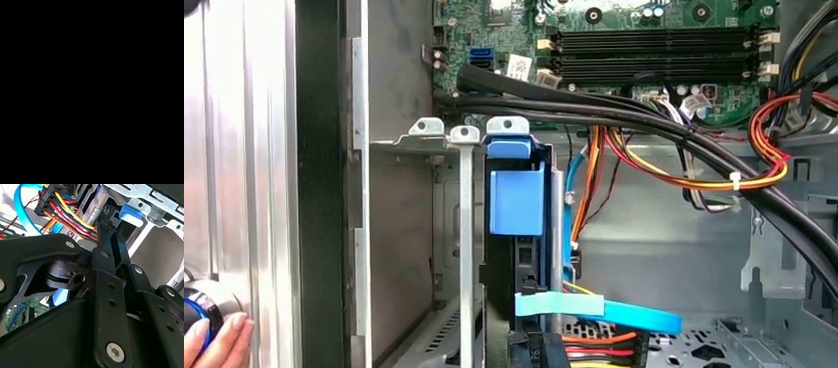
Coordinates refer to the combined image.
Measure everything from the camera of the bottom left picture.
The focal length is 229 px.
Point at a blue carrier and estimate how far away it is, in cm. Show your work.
Pixel: (130, 213)
Opposite edges: (120, 210), (142, 221)
Apparent size = √((142 - 120)² + (221 - 210)²) = 25 px
Real size ≈ 1.7 cm
Depth = focal length · real size / apparent size = 229 · 1.7 / 25 = 15.6 cm
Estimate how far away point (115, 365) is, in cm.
6.1
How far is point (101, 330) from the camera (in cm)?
6.9
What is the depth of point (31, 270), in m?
0.095
